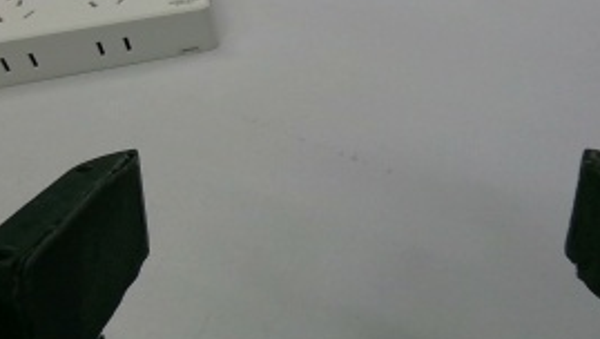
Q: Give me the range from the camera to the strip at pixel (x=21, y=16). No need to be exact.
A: about 0.23 m
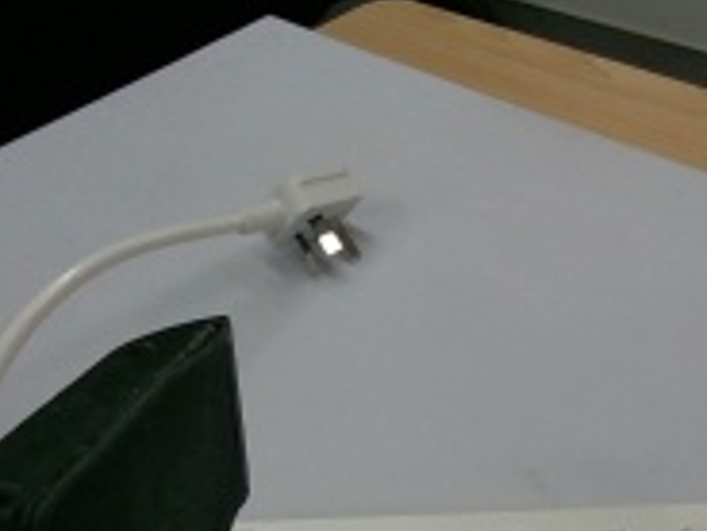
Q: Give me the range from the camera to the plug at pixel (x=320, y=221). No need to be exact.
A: about 0.35 m
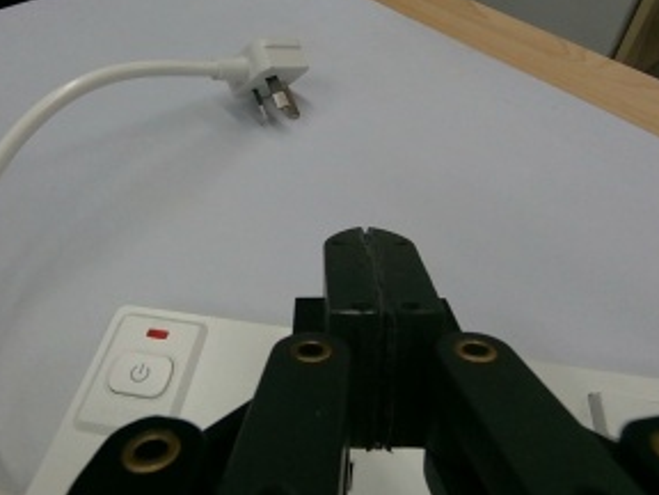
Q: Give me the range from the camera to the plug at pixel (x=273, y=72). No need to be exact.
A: about 0.25 m
